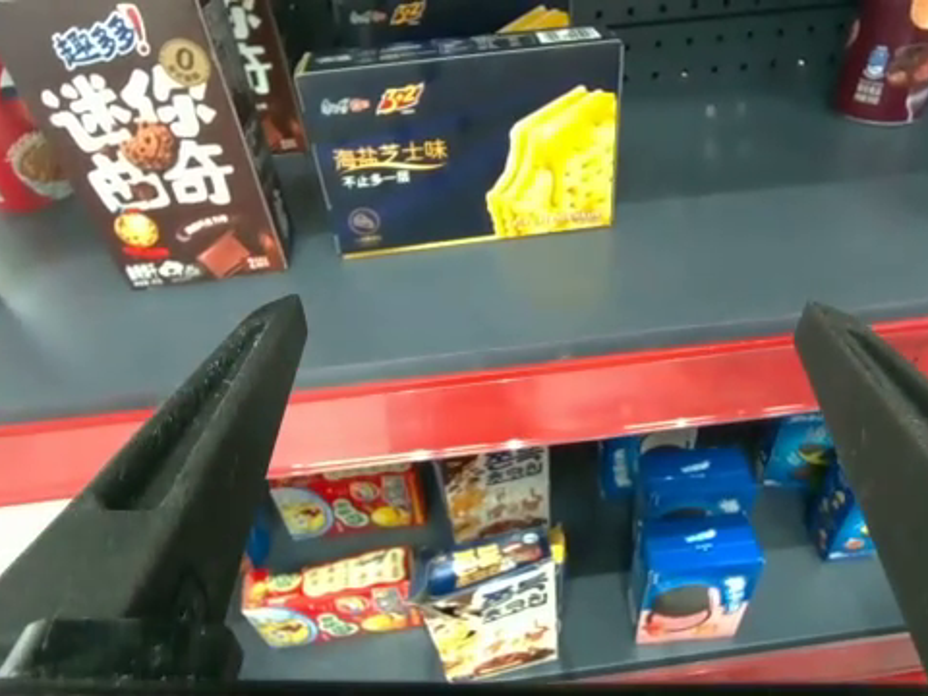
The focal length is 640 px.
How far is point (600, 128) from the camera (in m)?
0.334
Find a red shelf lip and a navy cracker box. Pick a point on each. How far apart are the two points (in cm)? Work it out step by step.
Red shelf lip: pixel (575, 399), depth: about 29.8 cm
Navy cracker box: pixel (459, 126), depth: about 32.0 cm
Gap across the image: about 14.6 cm
Depth gap = 32.0 - 29.8 = 2.2 cm
Total distance = sqrt(gap across the image^2 + depth gap^2) = sqrt(14.6^2 + 2.2^2) = 14.8 cm
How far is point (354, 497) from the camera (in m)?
0.639
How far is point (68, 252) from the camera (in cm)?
37.8
